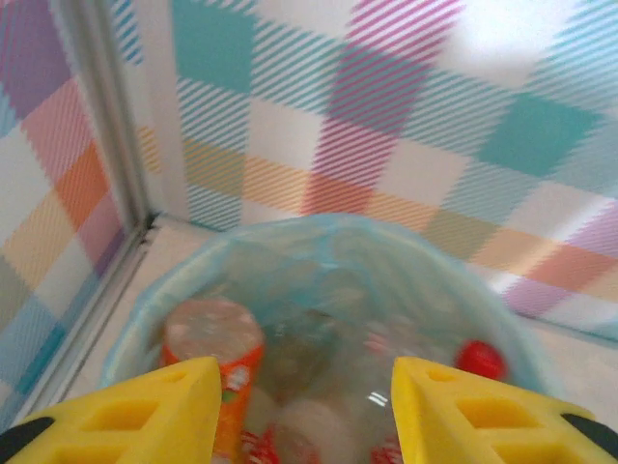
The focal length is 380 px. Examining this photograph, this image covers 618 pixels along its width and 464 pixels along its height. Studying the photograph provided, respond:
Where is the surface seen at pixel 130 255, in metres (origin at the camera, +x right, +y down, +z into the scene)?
(-0.274, 0.035, 0.598)

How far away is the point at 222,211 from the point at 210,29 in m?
0.278

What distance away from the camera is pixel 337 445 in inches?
10.79

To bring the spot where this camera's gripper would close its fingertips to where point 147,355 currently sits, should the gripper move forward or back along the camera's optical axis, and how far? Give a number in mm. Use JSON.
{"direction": "forward", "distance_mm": 132}

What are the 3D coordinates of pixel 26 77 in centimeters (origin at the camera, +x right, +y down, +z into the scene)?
(-25.1, -14.1, 34.0)

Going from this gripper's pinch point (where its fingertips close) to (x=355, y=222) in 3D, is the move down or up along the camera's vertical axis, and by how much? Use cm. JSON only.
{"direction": "up", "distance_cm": 4.3}

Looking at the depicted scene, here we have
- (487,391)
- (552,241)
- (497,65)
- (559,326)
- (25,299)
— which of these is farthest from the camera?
(559,326)

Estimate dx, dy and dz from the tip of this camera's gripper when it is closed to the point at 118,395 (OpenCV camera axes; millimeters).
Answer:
(-36, -5, -22)

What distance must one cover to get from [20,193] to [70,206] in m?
0.085

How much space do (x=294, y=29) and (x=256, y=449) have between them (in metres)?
0.361

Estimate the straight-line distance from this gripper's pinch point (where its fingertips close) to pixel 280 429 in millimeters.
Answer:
212

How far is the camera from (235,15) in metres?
0.363

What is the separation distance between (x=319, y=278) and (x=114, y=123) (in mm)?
347

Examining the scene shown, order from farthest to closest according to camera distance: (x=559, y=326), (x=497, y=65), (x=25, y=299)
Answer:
1. (x=559, y=326)
2. (x=25, y=299)
3. (x=497, y=65)

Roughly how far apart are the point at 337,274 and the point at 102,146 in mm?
371

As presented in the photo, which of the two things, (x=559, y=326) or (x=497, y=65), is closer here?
(x=497, y=65)

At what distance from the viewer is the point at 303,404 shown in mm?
290

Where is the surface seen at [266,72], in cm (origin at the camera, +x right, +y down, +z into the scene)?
(-4.0, -17.1, 40.3)

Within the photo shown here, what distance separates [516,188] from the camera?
1.474 ft

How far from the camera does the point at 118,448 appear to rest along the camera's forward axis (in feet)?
0.185

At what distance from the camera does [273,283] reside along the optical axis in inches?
11.15

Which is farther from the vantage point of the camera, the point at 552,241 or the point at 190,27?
the point at 552,241

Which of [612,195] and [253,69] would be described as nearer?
[253,69]

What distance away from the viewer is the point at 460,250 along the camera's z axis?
554 mm

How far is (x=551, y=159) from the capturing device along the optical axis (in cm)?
41.1

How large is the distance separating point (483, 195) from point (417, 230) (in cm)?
10.3

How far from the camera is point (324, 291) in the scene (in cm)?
30.0
